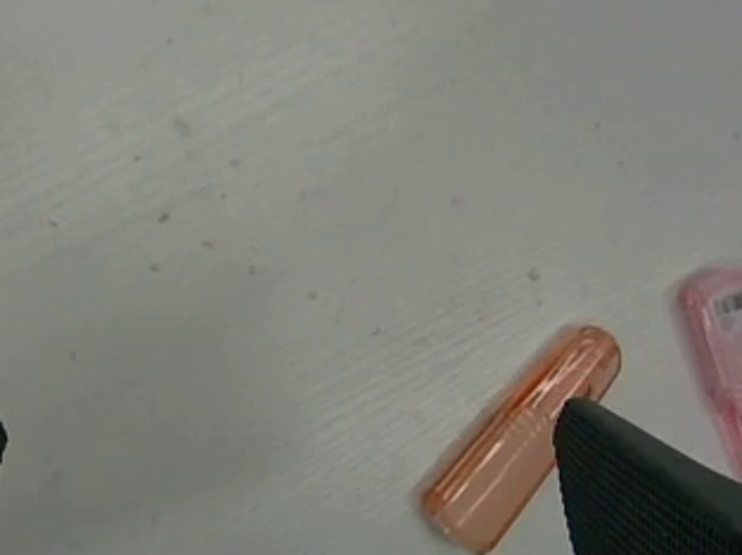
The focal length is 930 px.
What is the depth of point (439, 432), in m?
0.298
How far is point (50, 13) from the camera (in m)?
0.278
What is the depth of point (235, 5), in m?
0.288
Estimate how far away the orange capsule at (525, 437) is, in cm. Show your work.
Real span ≈ 8.4 cm
Edges: (445, 535), (611, 336)
Span in the image = √((611 - 445)² + (535 - 336)²) = 259 px
Distance = focal length · real span / span in the image = 930 · 8.4 / 259 = 30.2 cm
